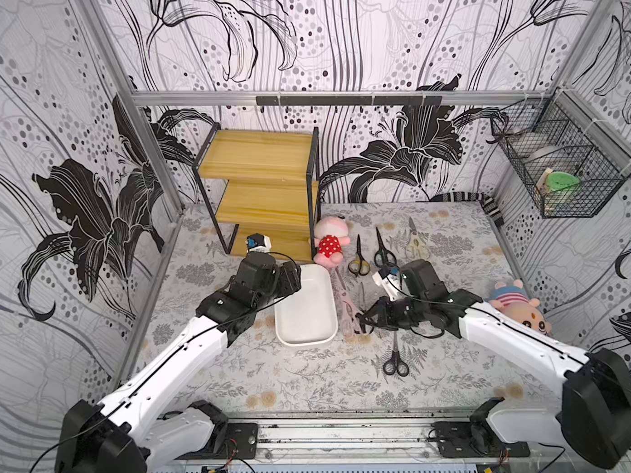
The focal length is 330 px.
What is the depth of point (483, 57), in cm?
88.3
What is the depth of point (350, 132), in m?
1.052
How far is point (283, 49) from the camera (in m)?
0.858
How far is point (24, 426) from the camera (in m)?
0.641
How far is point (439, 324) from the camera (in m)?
0.614
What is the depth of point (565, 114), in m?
0.859
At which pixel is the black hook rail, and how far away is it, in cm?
(261, 100), 91.9 cm
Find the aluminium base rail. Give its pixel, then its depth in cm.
(278, 440), 76.8 cm
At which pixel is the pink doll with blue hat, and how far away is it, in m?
(513, 301), 0.913 m
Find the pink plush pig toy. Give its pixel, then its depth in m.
(331, 234), 1.075 m
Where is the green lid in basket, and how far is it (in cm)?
(557, 180), 81.2 cm
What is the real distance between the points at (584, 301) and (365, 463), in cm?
68.0
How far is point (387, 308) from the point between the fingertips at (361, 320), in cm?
10.7
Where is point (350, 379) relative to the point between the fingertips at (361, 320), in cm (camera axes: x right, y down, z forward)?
-2.6, 15.9, 3.1
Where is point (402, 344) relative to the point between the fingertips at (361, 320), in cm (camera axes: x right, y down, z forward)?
12.1, 8.8, 8.8
